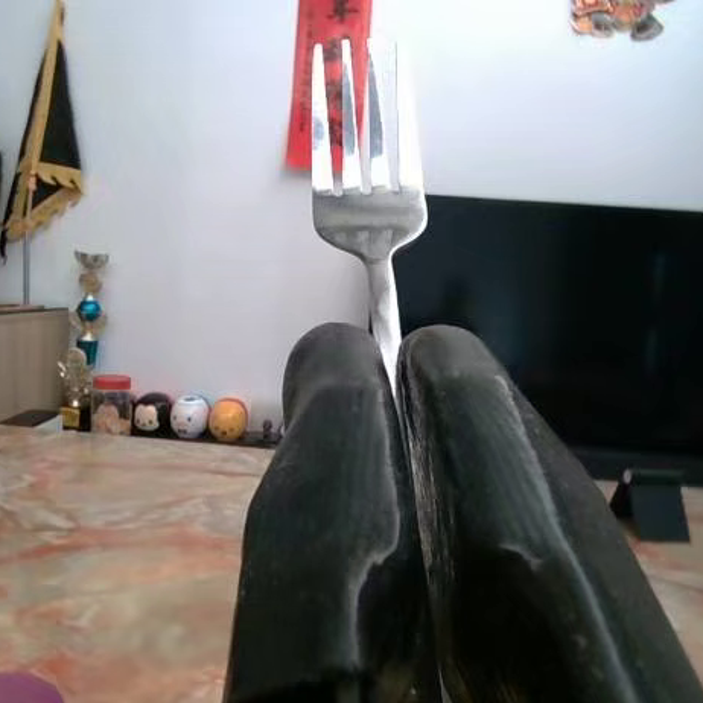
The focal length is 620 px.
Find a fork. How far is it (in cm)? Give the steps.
Location: (368, 221)
Edge pixels: (314, 214), (426, 214)
Apparent span = 426 - 314 = 112 px
True span ≈ 2.2 cm
Distance from the camera = focal length · true span / apparent span = 620 · 2.2 / 112 = 12.2 cm
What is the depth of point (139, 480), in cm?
79.9
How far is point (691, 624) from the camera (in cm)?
49.7
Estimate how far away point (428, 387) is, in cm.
7.7
